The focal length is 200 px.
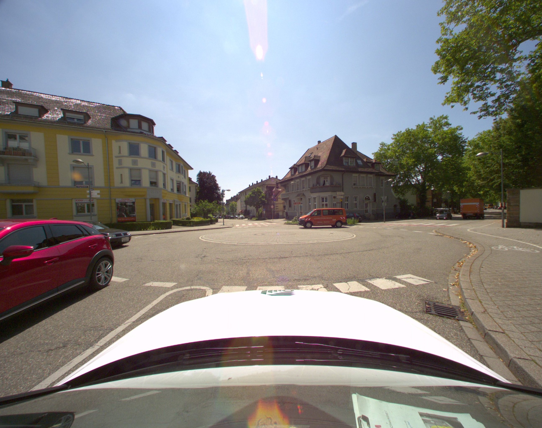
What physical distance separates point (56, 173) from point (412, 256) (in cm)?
3123

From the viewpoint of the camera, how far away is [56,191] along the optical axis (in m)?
21.1

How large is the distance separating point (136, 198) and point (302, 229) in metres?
20.1

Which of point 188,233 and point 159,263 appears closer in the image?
point 159,263

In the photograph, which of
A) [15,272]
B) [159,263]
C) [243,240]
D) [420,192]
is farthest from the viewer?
[420,192]

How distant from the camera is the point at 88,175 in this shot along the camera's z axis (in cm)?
2248

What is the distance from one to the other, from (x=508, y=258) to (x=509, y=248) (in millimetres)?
2370

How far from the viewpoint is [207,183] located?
5471 cm

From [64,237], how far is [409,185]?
160ft

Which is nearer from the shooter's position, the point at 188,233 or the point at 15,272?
the point at 15,272

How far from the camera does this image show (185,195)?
4108cm

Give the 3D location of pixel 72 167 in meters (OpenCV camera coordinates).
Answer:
(-21.69, -4.80, 21.73)

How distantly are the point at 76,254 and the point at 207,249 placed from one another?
4988 millimetres

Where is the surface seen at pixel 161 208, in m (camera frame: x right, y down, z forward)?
(-14.62, -0.52, 26.07)

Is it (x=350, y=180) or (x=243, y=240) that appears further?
(x=350, y=180)

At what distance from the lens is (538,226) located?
13724 millimetres

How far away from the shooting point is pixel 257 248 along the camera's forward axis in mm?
8008

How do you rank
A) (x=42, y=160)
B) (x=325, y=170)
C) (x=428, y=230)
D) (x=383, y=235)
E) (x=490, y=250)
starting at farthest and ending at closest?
1. (x=325, y=170)
2. (x=42, y=160)
3. (x=428, y=230)
4. (x=383, y=235)
5. (x=490, y=250)

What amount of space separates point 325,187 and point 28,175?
3467 centimetres

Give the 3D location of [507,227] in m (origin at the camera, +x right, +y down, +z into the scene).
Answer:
(16.56, 1.07, 14.45)

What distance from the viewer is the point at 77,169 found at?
72.2ft

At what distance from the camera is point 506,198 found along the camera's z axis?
14.7 meters

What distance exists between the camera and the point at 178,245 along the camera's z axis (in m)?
9.80
